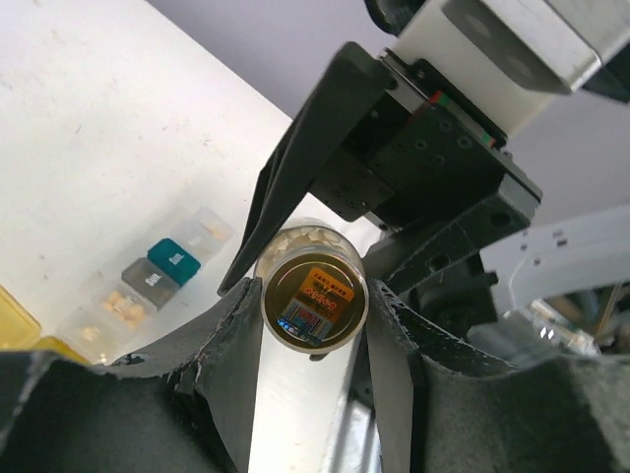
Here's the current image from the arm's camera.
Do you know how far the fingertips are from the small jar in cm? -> 1.0 cm
